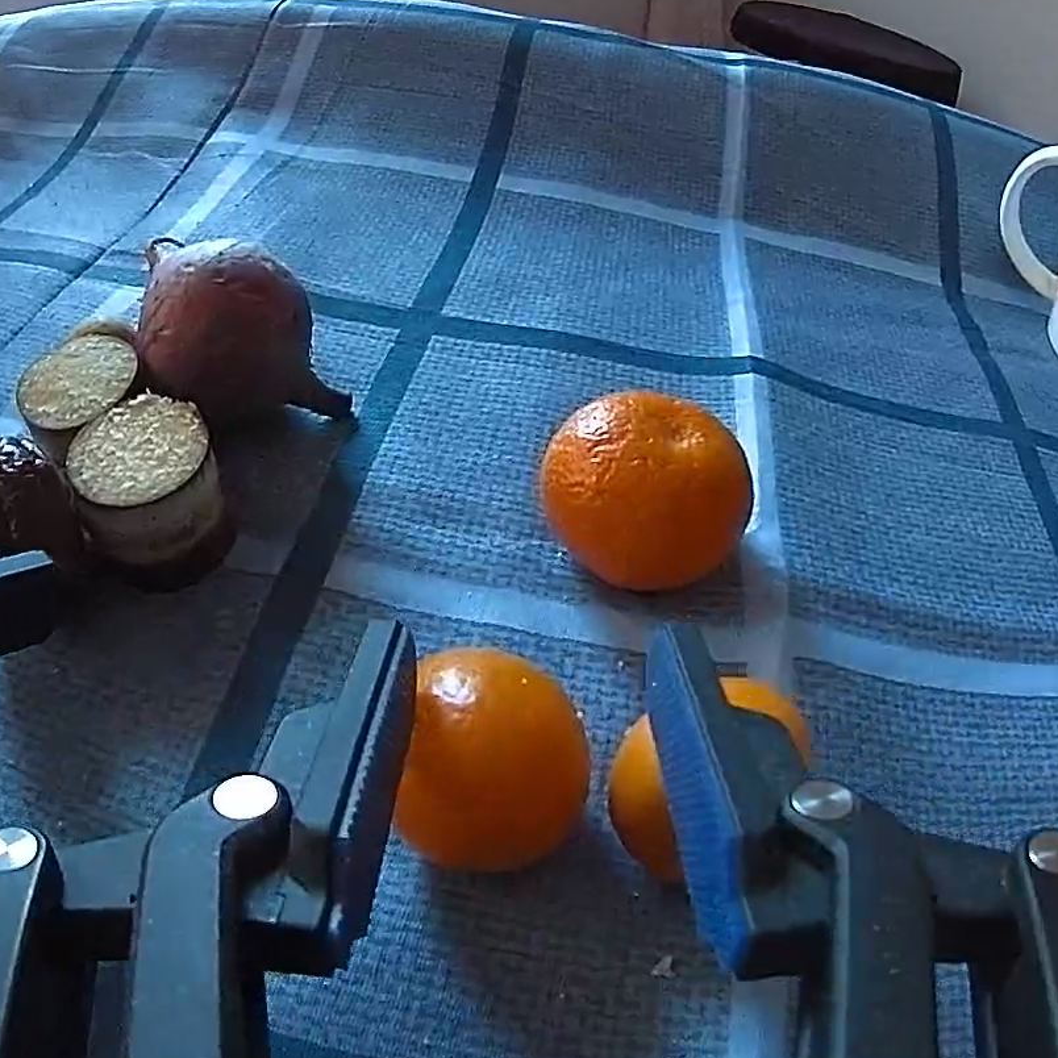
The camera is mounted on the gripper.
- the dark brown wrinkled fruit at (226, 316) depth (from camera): 178 mm
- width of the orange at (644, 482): 47 mm
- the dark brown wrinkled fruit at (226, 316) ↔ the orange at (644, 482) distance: 102 mm
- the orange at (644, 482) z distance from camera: 165 mm
